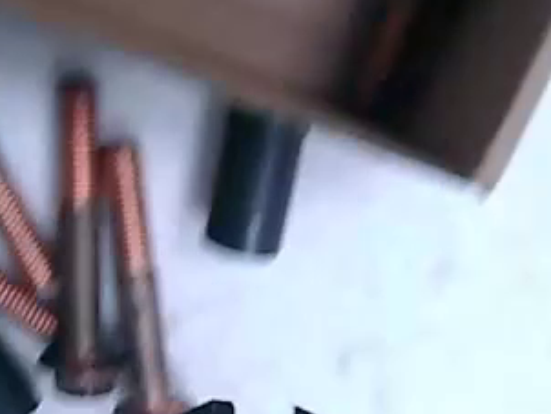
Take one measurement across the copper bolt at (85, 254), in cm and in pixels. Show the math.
Physical size: about 7.2 cm
Edges: (85, 81), (85, 394)
Size in the image = 394 - 81 = 313 px
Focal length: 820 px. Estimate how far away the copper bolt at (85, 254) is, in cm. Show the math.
Depth = focal length * physical size / size in the image = 820 * 7.2 / 313 = 18.9 cm
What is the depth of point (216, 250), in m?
0.184
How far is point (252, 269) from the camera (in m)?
0.199
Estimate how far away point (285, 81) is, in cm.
18.1
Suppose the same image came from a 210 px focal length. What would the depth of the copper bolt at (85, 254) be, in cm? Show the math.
Depth = focal length * physical size / size in the image = 210 * 7.2 / 313 = 4.8 cm
